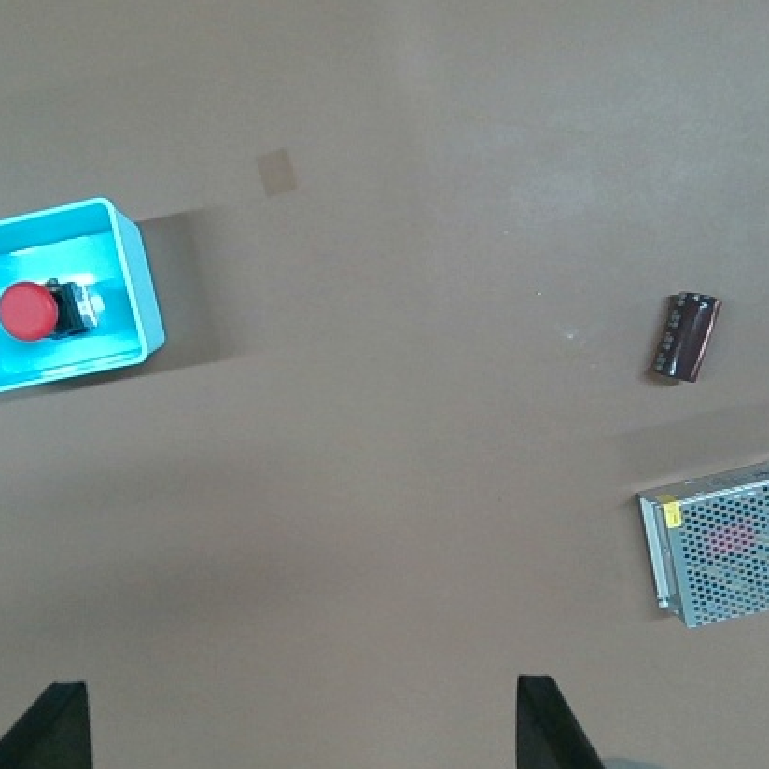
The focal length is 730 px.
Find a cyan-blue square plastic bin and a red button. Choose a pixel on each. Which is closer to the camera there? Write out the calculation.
Cyan-blue square plastic bin: pixel (88, 245), depth ~ 53.3 cm
Red button: pixel (25, 303), depth ~ 46.6 cm
Depths: 46.6 < 53.3
Answer: red button
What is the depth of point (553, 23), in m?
0.50
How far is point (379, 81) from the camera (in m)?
0.51
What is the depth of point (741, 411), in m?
0.54
